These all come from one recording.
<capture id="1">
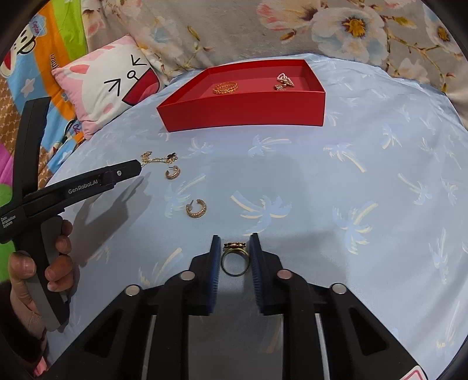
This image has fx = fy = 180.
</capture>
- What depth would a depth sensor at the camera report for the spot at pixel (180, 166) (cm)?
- 20.6 cm
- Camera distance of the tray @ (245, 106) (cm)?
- 21.3 cm
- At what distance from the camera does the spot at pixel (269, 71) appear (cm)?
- 35.1 cm
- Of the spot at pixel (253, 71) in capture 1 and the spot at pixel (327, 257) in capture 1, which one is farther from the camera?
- the spot at pixel (253, 71) in capture 1
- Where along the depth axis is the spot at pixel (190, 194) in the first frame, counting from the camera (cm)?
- 17.2 cm
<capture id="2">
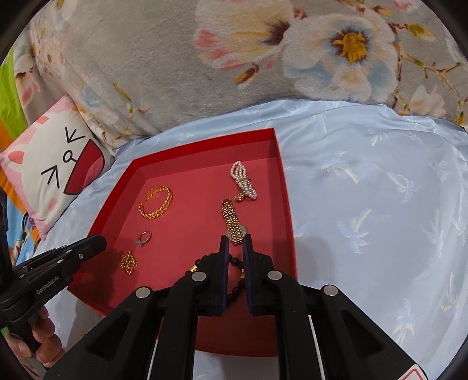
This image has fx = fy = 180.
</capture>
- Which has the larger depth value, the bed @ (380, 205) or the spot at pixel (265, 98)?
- the spot at pixel (265, 98)
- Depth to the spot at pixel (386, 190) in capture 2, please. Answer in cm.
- 15.9 cm
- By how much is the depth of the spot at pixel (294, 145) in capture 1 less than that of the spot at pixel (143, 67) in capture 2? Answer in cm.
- 7.6 cm
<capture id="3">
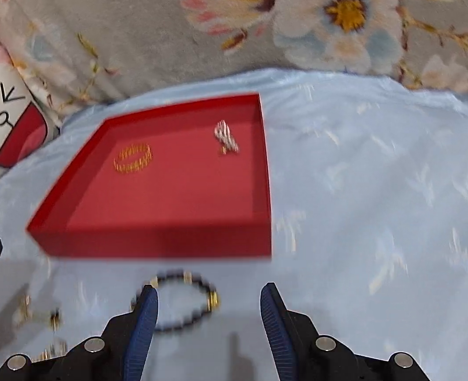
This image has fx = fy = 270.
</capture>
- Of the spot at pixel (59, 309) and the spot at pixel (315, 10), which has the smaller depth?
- the spot at pixel (59, 309)
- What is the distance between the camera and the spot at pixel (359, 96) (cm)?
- 37.7 cm
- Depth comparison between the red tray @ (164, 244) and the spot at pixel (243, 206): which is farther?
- the spot at pixel (243, 206)
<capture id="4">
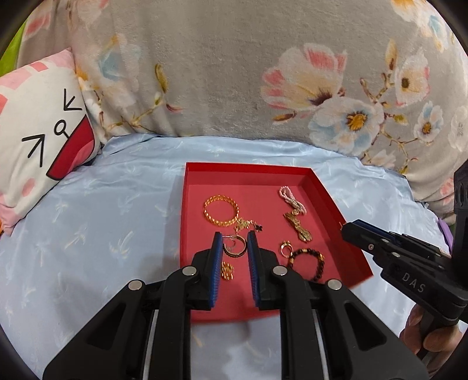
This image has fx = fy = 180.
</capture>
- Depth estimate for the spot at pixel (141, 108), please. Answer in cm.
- 36.4 cm
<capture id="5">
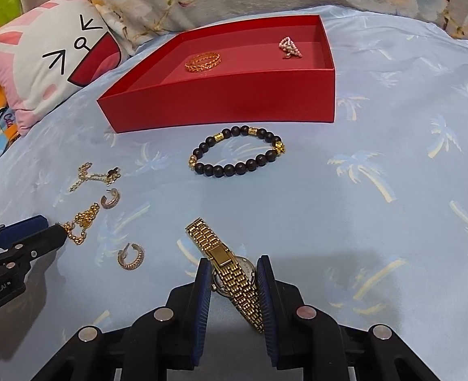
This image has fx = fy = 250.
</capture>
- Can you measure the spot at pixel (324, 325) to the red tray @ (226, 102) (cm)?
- 18.9 cm
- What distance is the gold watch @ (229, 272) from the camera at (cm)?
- 12.3 cm
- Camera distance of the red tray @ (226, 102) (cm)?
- 21.0 cm
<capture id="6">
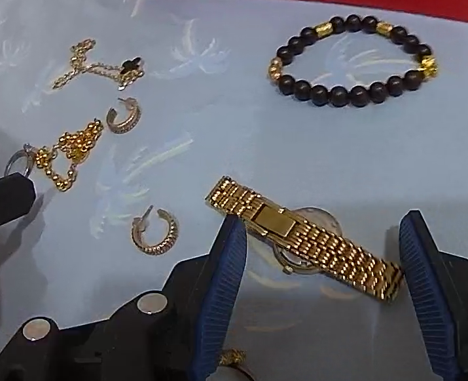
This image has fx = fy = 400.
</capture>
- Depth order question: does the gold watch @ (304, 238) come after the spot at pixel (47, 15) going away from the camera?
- no
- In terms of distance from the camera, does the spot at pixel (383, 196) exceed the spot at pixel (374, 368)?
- yes
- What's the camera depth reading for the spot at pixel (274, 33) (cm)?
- 19.2 cm
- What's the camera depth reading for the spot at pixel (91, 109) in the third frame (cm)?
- 55.4 cm
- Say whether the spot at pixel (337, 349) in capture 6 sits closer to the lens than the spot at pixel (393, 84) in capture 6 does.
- yes
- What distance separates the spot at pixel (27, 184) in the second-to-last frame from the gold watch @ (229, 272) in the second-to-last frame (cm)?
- 31.4 cm
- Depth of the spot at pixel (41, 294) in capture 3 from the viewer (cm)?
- 21.1 cm
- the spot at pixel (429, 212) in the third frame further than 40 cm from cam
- no
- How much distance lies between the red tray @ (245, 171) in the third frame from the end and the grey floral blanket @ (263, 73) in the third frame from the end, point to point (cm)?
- 20.8 cm
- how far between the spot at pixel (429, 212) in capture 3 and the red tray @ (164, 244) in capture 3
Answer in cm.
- 25.7 cm
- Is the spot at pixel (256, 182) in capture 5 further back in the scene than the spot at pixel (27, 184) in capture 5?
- no
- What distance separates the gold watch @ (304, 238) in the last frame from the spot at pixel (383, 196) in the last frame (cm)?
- 3.2 cm
